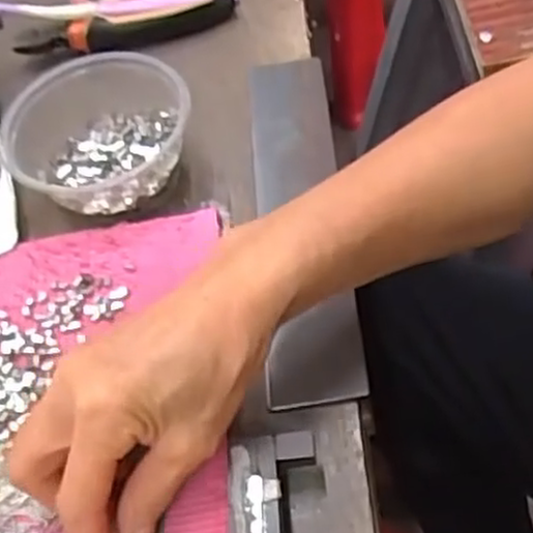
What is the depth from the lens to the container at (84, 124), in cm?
45.1
